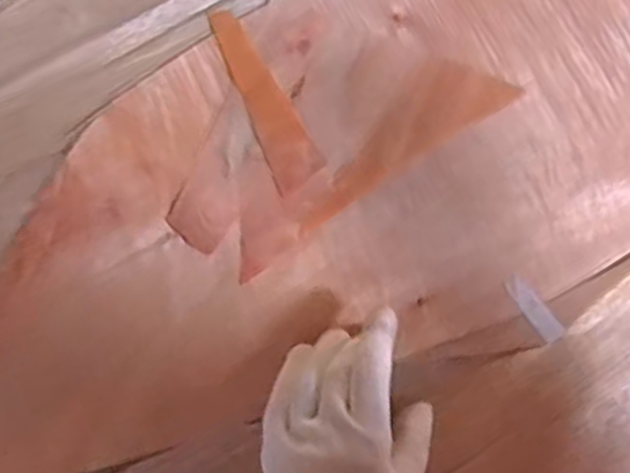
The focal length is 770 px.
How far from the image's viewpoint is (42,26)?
0.56 meters

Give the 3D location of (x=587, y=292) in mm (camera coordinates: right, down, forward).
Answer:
(175, 36, 488)

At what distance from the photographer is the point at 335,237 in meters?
0.49

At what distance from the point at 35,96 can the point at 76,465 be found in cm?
25.4

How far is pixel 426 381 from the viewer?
0.47m

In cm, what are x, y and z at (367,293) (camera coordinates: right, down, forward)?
(3.3, 3.6, 48.4)

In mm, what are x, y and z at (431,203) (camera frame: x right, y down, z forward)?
(76, -21, 500)

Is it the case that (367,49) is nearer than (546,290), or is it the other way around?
(546,290)

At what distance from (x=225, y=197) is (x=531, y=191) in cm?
20.2

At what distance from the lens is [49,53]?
0.56 metres

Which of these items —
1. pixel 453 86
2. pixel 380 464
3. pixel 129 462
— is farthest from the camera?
pixel 453 86

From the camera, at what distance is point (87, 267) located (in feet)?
1.63

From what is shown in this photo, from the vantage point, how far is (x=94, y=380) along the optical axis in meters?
0.47

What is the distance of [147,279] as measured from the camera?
49.1cm

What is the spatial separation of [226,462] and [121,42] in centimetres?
30.3

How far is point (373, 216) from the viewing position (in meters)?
0.50

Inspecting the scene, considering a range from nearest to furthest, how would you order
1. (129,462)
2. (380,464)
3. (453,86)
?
(380,464)
(129,462)
(453,86)

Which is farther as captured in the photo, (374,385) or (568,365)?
(568,365)

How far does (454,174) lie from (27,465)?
321 millimetres

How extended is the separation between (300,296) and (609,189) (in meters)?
0.22

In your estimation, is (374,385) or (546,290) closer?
(374,385)

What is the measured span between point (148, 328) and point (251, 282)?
2.76 inches

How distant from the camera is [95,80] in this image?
54.1 centimetres
